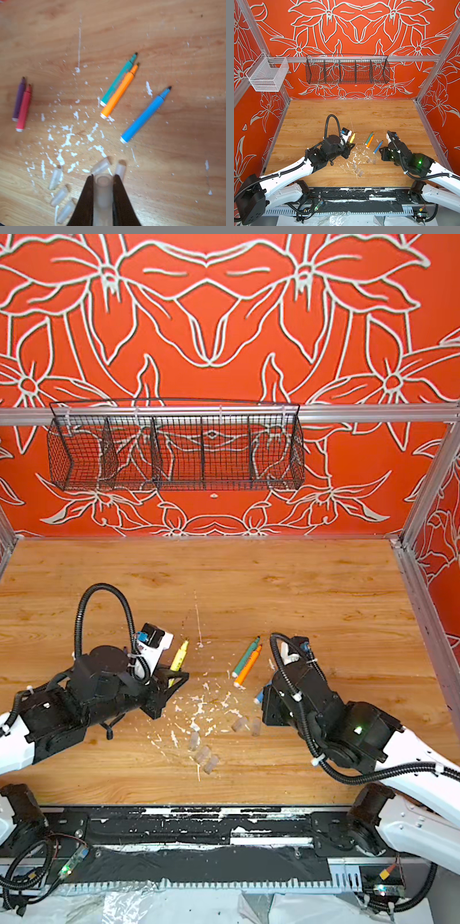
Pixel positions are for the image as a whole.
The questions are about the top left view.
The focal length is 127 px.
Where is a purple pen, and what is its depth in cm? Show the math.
Position in the image: (19, 99)
Edge pixels: (13, 120), (25, 77)
Size in pixels = √((25 - 13)² + (120 - 77)²) = 45 px
Real size ≈ 12.2 cm
Depth = focal length · real size / size in pixels = 127 · 12.2 / 45 = 34.4 cm
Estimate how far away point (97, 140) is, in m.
0.250
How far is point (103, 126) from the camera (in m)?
0.252
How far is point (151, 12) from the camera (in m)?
0.279
